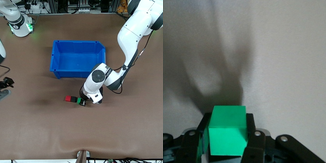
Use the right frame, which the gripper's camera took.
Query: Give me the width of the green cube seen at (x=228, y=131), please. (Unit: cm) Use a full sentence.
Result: The real width of the green cube seen at (x=228, y=131) is roughly 3 cm.
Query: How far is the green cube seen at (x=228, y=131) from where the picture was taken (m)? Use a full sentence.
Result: The green cube seen at (x=228, y=131) has a depth from the camera of 0.13 m.
